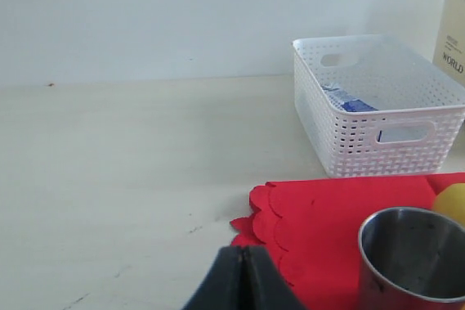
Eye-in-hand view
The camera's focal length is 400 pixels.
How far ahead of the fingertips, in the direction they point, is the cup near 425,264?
0.146 m
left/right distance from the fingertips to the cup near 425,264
0.130 m right
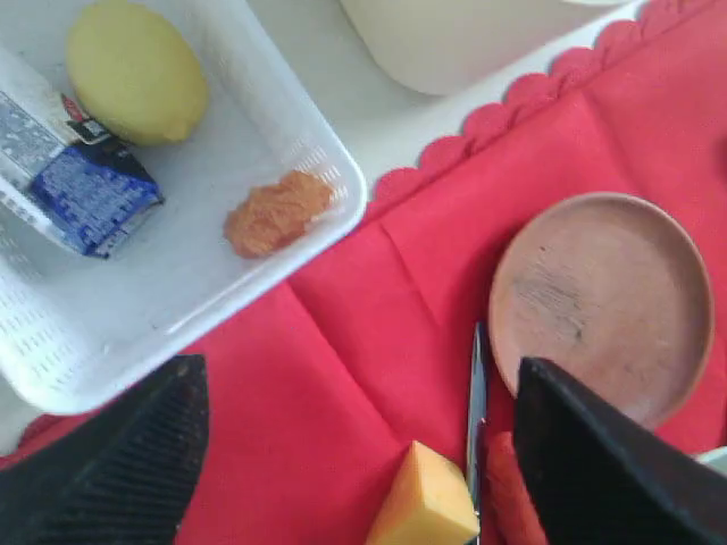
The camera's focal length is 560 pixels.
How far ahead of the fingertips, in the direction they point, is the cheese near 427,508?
0.109 m
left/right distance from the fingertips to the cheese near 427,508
0.030 m right
